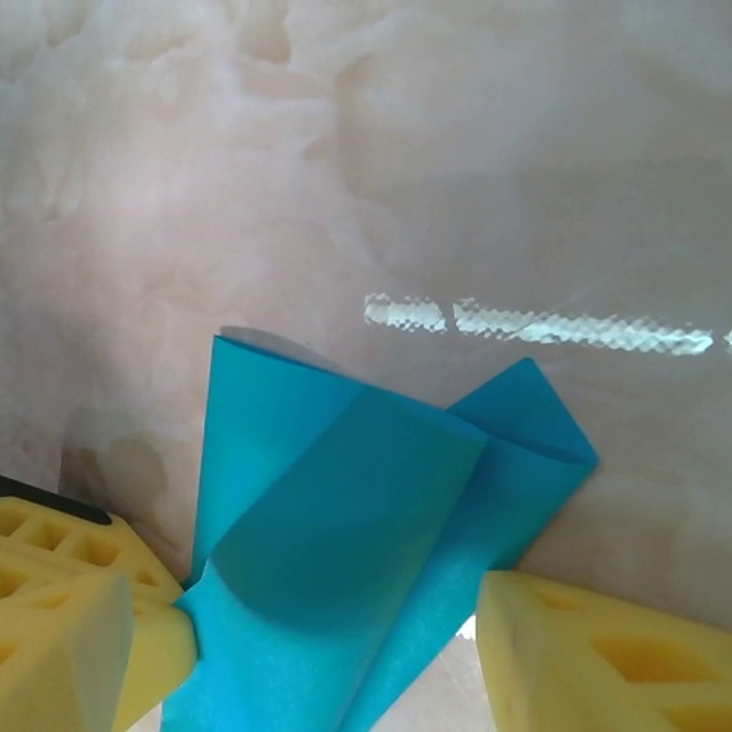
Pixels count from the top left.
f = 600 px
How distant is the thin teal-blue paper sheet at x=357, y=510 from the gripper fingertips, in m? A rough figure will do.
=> 0.02 m
